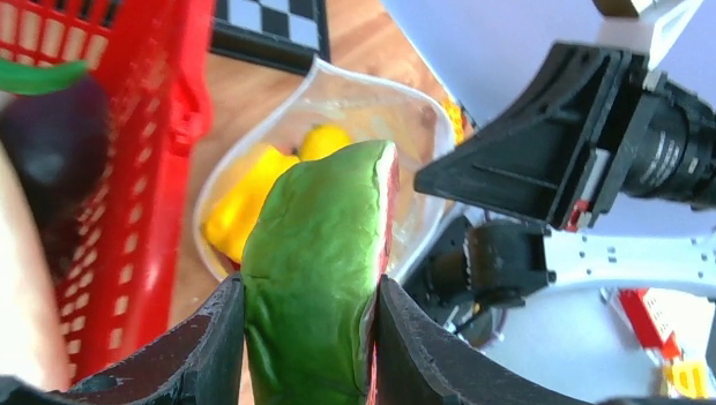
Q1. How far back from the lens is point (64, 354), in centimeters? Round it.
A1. About 24 centimeters.

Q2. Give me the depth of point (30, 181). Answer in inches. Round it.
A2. About 11 inches.

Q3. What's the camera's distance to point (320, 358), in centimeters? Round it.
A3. About 13 centimeters.

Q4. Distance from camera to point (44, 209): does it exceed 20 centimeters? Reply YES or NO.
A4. YES.

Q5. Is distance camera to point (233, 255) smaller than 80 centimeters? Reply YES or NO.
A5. YES.

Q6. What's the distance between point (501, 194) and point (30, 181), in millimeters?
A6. About 276 millimeters.

